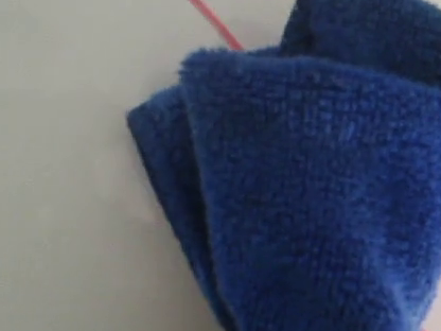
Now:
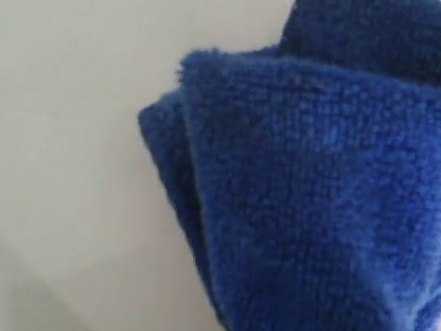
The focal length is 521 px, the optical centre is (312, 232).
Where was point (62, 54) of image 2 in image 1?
out of view
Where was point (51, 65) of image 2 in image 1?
out of view
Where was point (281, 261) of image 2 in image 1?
moved
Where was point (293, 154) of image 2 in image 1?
moved
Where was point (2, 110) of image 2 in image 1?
out of view
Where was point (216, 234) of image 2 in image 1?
moved
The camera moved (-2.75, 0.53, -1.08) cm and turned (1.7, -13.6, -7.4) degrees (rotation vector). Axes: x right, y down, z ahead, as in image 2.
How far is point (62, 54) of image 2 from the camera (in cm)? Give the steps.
In image 1: out of view, so can't triangulate
Depth by eye: about 11.3 cm
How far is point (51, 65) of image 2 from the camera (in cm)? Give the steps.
In image 1: out of view, so can't triangulate
Depth by eye: about 11.3 cm
